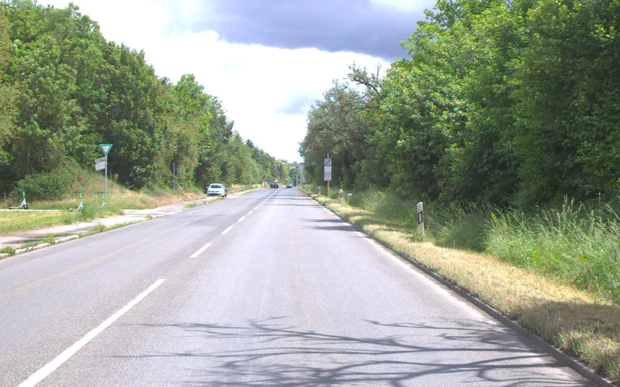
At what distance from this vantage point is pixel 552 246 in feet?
76.7

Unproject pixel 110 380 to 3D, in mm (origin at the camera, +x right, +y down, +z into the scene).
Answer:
(-1514, 1412, 10028)

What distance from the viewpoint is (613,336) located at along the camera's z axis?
11.6m

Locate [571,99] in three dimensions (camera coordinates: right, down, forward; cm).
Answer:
(620, -222, 3145)

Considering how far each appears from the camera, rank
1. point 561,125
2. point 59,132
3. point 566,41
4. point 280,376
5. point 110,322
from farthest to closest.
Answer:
1. point 59,132
2. point 561,125
3. point 566,41
4. point 110,322
5. point 280,376

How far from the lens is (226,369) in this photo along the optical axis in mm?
10976

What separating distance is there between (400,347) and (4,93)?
2960cm

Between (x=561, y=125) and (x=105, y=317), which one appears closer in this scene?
(x=105, y=317)

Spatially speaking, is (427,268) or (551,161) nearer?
(427,268)

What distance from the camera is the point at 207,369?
10825 mm

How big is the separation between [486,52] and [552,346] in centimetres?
3141

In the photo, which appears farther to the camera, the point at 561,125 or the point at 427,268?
the point at 561,125

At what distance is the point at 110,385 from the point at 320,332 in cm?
383

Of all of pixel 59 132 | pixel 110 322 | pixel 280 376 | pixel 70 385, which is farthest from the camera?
pixel 59 132

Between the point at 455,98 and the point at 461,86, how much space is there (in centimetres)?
45

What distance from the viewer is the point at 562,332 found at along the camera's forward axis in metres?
12.1

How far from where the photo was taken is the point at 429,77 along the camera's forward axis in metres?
45.1

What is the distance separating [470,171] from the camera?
1566 inches

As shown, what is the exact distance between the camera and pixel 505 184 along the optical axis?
1545 inches

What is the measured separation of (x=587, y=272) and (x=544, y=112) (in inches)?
502

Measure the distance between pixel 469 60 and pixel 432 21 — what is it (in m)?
12.2

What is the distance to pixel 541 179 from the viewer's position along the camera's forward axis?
35132 mm

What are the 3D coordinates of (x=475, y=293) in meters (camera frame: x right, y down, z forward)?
(2.20, 1.33, 17.63)
